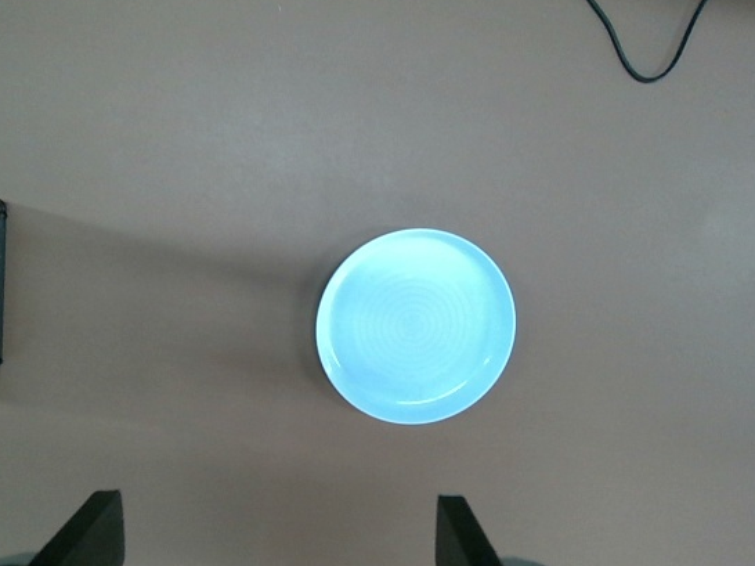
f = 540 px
- If I wanted my jaws lined up with the pale blue plate located at (416, 327), how far would I slide sideways?
A. 0.106 m to the right
B. 0.106 m to the left
- A. 0.106 m to the right
- What's the approach-axis offset to the pale blue plate located at (416, 327) from the fingertips?
A. 1.356 m
B. 0.688 m
C. 0.349 m
- C. 0.349 m
